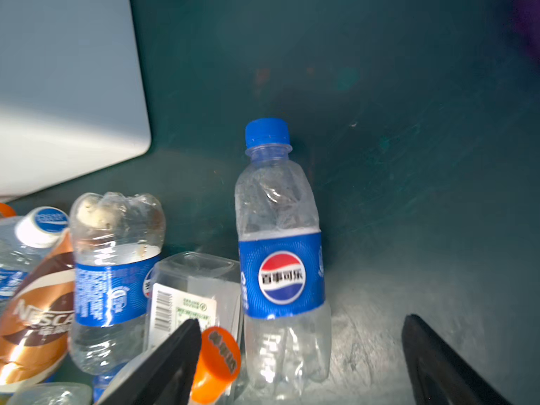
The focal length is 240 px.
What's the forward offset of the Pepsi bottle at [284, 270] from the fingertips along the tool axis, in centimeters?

4.0 centimeters.

